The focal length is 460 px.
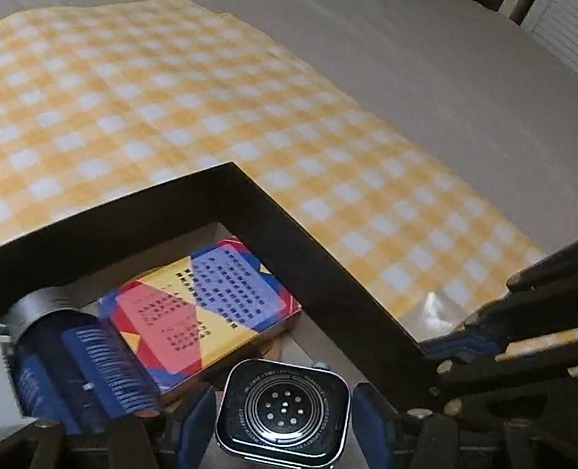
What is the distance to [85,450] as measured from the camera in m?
0.09

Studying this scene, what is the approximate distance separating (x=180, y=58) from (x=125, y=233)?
302mm

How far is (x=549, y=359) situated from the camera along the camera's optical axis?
0.12 m

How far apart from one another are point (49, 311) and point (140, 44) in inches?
14.81

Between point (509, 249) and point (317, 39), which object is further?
point (317, 39)

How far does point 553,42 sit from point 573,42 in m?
0.07

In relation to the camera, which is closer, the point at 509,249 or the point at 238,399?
the point at 238,399

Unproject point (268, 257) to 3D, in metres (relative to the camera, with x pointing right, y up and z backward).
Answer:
(-0.011, -0.013, -0.254)

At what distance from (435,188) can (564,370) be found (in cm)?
33.2

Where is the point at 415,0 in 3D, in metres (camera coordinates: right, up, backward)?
(0.295, 0.559, -0.957)

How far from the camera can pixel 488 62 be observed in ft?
2.63

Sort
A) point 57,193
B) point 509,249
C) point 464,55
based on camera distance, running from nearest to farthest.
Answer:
point 57,193 < point 509,249 < point 464,55

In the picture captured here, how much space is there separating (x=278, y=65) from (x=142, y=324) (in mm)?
400

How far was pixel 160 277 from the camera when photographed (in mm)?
233

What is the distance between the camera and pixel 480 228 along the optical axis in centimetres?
41.2

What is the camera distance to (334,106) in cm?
49.0

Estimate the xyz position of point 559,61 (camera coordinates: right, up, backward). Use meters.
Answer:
(0.739, 0.498, -1.051)

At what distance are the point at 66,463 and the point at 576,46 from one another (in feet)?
4.77

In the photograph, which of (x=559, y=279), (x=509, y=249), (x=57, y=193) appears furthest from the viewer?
(x=509, y=249)

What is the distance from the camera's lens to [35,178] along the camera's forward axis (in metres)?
0.29

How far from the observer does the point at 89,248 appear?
215 millimetres

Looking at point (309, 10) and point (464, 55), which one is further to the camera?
point (464, 55)

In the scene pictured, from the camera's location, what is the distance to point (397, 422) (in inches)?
4.04
